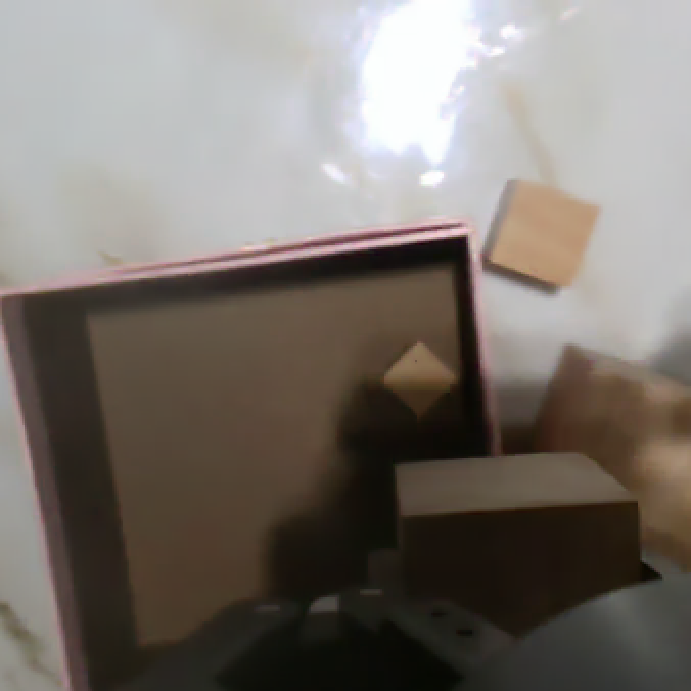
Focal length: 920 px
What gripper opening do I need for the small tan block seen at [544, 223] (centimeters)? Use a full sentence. Side to side, the width of the small tan block seen at [544, 223] is about 3.2 centimeters.
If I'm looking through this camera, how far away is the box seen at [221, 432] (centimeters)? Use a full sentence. The box seen at [221, 432] lies at roughly 35.5 centimeters from the camera.
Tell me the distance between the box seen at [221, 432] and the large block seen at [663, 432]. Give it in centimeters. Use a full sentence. The Euclidean distance from the box seen at [221, 432] to the large block seen at [663, 432] measures 16.2 centimeters.
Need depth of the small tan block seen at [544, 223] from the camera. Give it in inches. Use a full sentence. The small tan block seen at [544, 223] has a depth from the camera of 12.3 inches.
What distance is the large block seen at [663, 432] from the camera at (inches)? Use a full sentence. The range from the camera to the large block seen at [663, 432] is 11.7 inches.
